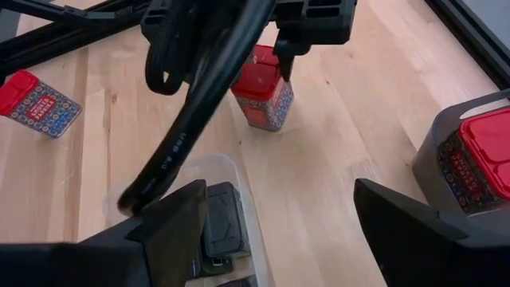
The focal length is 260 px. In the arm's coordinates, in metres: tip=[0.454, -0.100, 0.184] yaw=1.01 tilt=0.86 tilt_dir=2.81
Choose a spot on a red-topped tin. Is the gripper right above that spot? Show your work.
Red-topped tin: at (494, 147)
Spot straight below the gripper: (312, 239)
Offset right in the image ~ 0.140 m
Offset up in the image ~ 0.049 m
Image right, in the arm's axes = (cos(yaw), sin(yaw)) = (cos(1.01), sin(1.01)) = (0.532, 0.847)
Image up, in the arm's axes = (-sin(yaw), cos(yaw)) = (-0.847, 0.532)
Move = offset right * image right + offset up * image up = 0.140 * (0.532, 0.847) + 0.049 * (-0.847, 0.532) = (0.033, 0.145) m
Target = tip + move = (0.454, -0.100) + (0.033, 0.145) = (0.487, 0.045) m
Distance to move = sqrt(0.033**2 + 0.145**2) = 0.149 m
Lined up (within 0.02 m)? 0.149 >= 0.02, so no
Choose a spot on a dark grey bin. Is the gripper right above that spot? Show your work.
Dark grey bin: at (432, 163)
Spot straight below the gripper: (312, 239)
Offset right in the image ~ 0.110 m
Offset up in the image ~ 0.052 m
Image right, in the arm's axes = (cos(yaw), sin(yaw)) = (cos(1.01), sin(1.01)) = (0.532, 0.847)
Image up, in the arm's axes = (-sin(yaw), cos(yaw)) = (-0.847, 0.532)
Move = offset right * image right + offset up * image up = 0.110 * (0.532, 0.847) + 0.052 * (-0.847, 0.532) = (0.014, 0.121) m
Target = tip + move = (0.454, -0.100) + (0.014, 0.121) = (0.468, 0.021) m
Distance to move = sqrt(0.014**2 + 0.121**2) = 0.122 m
Lined up (within 0.02 m)? 0.122 >= 0.02, so no
